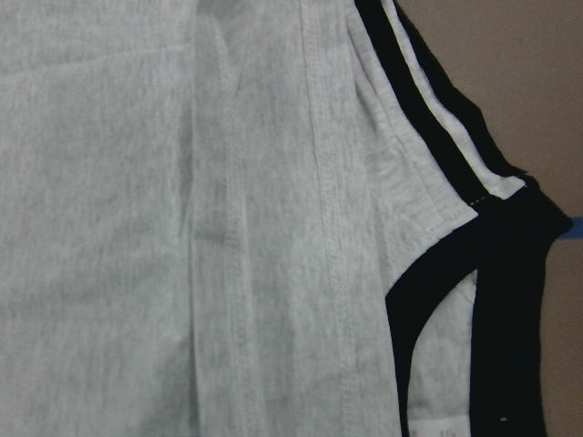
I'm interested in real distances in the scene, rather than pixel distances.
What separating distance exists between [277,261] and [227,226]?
2.6cm

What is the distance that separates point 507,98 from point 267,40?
12.0 centimetres

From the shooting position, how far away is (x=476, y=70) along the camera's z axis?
207 millimetres

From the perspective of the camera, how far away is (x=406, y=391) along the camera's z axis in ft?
0.533

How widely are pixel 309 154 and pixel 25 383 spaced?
147mm

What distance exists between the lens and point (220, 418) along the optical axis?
157 millimetres

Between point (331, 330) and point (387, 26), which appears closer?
point (331, 330)

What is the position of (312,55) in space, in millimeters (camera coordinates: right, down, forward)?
(10, -79, 207)

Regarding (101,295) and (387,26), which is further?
(387,26)

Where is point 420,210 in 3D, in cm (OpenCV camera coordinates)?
(5.6, -0.3, 18.4)

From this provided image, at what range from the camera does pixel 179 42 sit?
20.8 centimetres

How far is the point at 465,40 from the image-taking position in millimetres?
212

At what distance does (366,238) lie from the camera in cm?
18.0

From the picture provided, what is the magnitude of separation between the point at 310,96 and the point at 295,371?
123 mm

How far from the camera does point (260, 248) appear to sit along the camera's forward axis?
7.03 inches

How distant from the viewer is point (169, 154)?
0.624 feet

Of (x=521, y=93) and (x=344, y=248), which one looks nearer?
(x=344, y=248)

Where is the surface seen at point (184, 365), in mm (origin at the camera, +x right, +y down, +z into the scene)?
(-42, 58, 165)

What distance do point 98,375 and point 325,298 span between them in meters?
0.093

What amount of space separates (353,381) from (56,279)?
0.416 feet

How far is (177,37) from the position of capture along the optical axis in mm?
209
